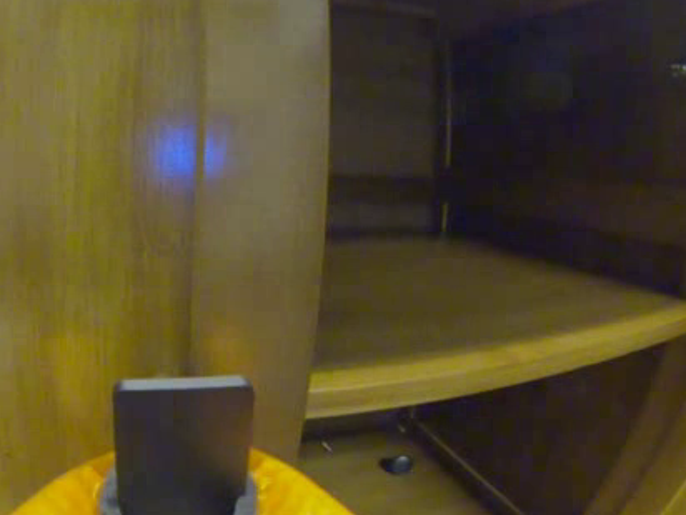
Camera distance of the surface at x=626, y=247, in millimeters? Roughly 353 millimeters from the viewpoint.
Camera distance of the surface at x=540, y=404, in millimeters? Roughly 443 millimeters from the viewpoint.
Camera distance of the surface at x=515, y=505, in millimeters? Roughly 439 millimeters from the viewpoint.
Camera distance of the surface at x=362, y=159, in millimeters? Roughly 583 millimeters from the viewpoint.
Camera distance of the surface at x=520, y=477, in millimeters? Roughly 445 millimeters from the viewpoint.
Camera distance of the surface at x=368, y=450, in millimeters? Roughly 586 millimeters from the viewpoint.
